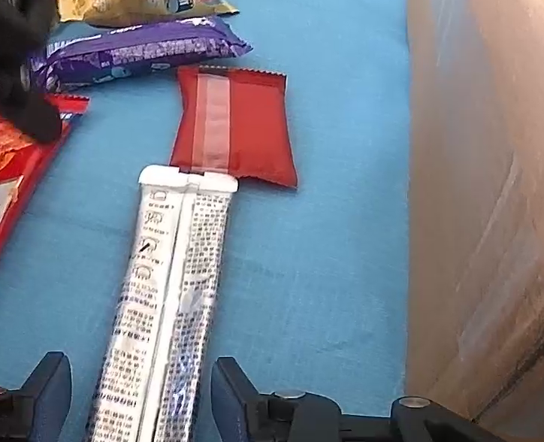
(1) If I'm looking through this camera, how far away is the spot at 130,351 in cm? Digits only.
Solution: 17.9
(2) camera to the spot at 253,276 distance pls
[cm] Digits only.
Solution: 21.5
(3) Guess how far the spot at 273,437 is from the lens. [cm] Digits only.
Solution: 9.2
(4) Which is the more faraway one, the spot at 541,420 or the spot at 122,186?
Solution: spot at 122,186
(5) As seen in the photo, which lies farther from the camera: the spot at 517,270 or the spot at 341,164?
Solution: spot at 341,164
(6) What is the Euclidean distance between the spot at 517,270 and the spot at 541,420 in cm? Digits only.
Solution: 4.0
